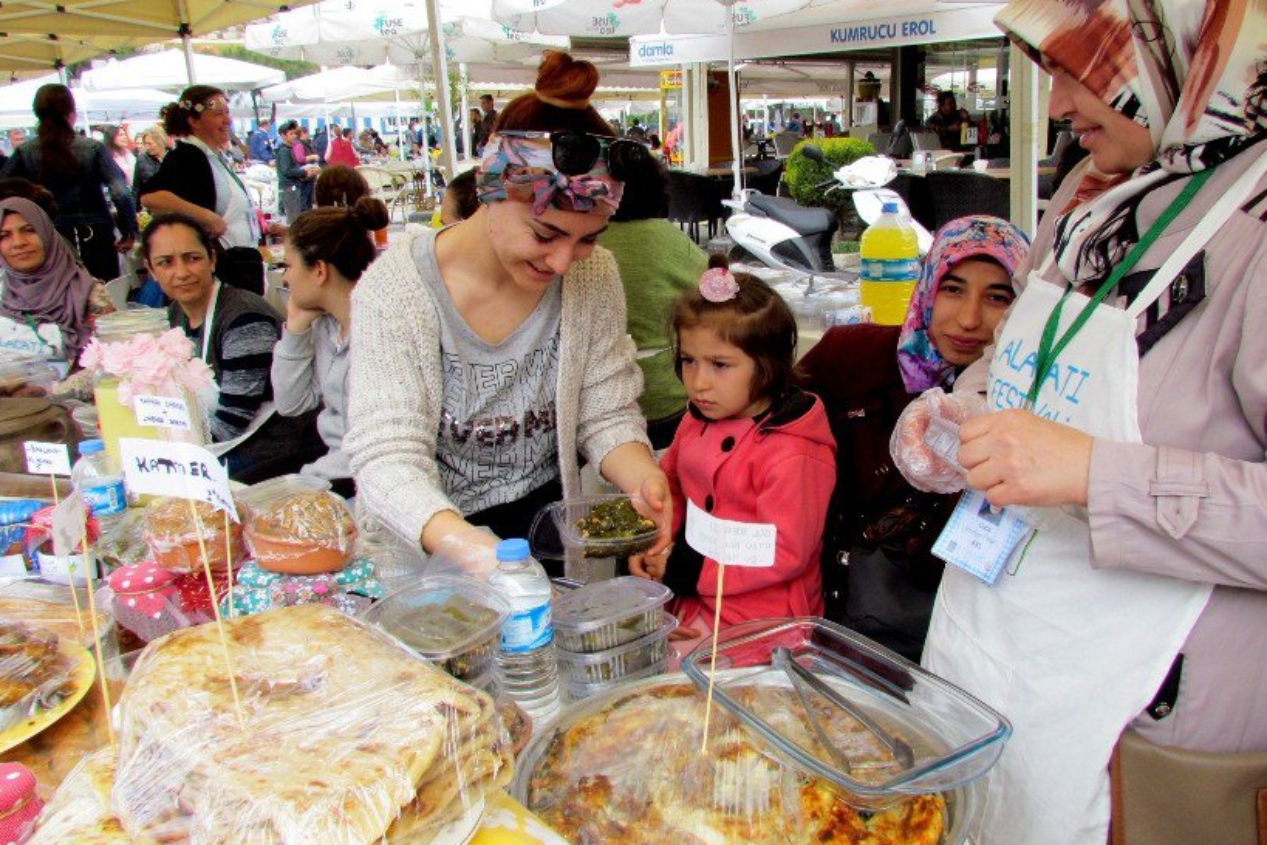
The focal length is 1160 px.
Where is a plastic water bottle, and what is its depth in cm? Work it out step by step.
Pixel: (526, 630)
Edge pixels: (514, 540), (537, 717)
Apparent size = √((537 − 514)² + (717 − 540)²) = 178 px
Actual size ≈ 19.7 cm
Distance from the camera = focal length × actual size ÷ apparent size = 1160 × 19.7 ÷ 178 = 128.4 cm
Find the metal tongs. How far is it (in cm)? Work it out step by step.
Pixel: (843, 703)
Edge pixels: (769, 655), (911, 768)
Apparent size = √((911 − 769)² + (768 − 655)²) = 181 px
Actual size ≈ 19.4 cm
Distance from the camera = focal length × actual size ÷ apparent size = 1160 × 19.4 ÷ 181 = 124.3 cm
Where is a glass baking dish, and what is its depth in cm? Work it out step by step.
Pixel: (862, 695)
Edge pixels: (692, 652), (992, 763)
Apparent size = √((992 − 692)² + (763 − 652)²) = 320 px
Actual size ≈ 33.4 cm
Distance from the camera = focal length × actual size ÷ apparent size = 1160 × 33.4 ÷ 320 = 121.1 cm
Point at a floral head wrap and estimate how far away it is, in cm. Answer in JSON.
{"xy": [1159, 48], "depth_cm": 112.4}
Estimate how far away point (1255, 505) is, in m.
1.073
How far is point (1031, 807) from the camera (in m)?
1.282
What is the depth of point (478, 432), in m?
1.767
